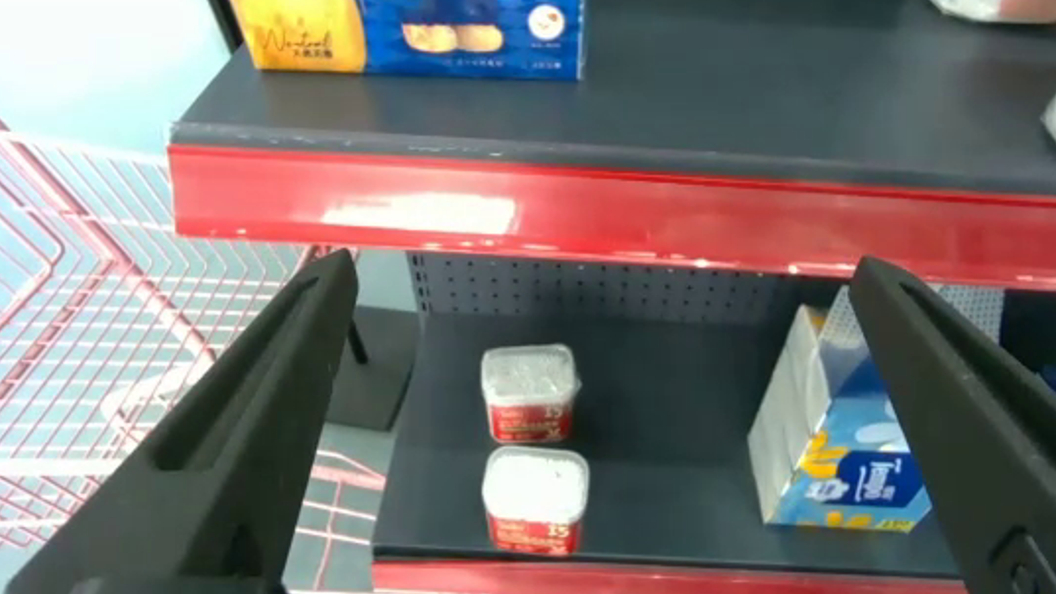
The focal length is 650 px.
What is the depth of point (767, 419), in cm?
59.3
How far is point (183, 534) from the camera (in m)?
0.068
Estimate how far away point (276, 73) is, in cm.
31.3
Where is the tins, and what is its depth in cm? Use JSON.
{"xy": [528, 396], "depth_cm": 60.1}
